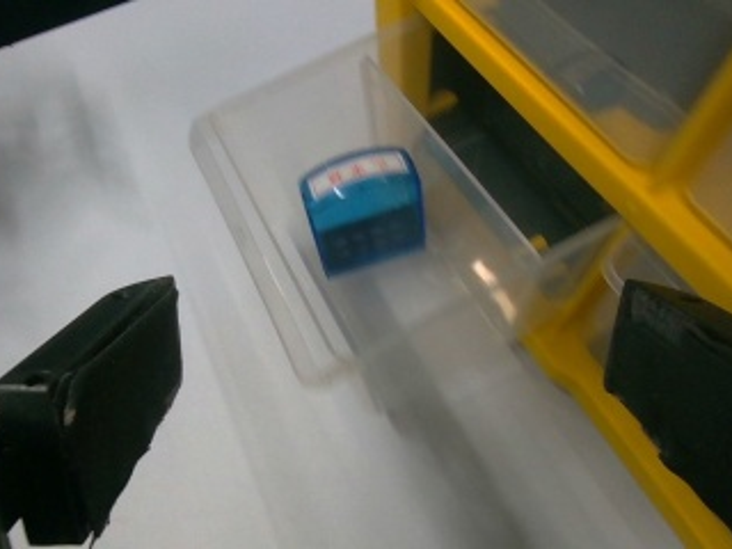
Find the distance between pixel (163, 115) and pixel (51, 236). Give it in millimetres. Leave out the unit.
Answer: 110
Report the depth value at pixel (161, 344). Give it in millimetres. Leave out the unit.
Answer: 76
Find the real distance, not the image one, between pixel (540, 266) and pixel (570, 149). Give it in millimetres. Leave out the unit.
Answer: 38
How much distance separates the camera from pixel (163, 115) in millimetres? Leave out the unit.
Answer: 337
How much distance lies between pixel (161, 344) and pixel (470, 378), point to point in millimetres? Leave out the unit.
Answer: 183
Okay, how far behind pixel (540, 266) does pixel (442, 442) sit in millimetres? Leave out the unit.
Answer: 75
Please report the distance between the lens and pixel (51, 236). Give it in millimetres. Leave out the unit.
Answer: 293
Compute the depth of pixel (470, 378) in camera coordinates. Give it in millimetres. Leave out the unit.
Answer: 235
